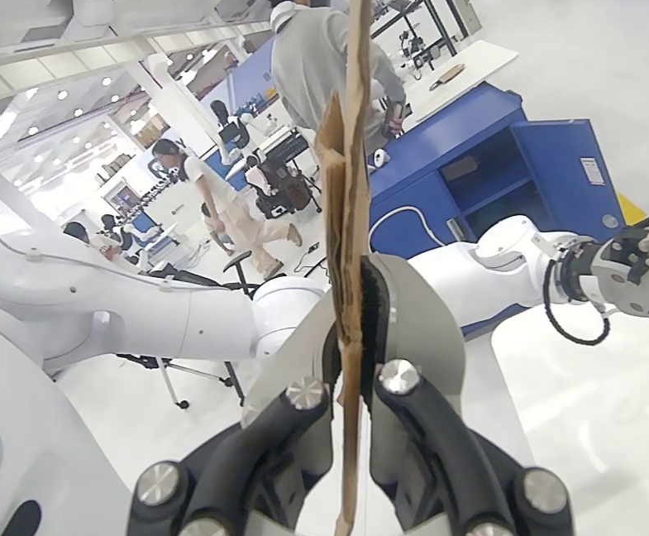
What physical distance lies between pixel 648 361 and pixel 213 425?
258.0 centimetres

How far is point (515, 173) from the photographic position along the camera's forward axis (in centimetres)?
132.5

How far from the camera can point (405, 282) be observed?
10.7 cm

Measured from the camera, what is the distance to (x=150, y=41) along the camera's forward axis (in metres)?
5.963

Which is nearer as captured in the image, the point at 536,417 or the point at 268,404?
the point at 268,404

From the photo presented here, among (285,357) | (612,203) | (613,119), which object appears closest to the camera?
(285,357)

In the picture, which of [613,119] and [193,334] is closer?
[193,334]

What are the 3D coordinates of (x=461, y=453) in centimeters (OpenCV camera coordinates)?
(2.6, 3.4, 6.9)

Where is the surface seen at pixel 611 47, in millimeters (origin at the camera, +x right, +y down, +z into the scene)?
(2198, -1684, 2888)

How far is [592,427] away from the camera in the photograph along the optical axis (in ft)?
1.674

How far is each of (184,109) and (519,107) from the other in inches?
233.18

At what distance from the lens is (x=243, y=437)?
3.02 inches

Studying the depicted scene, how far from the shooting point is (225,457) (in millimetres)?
73

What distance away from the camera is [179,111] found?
6097 millimetres

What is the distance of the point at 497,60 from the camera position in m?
2.103

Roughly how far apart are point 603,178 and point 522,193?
1.117 feet

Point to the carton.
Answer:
(355, 113)

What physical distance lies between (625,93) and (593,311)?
2.471 metres
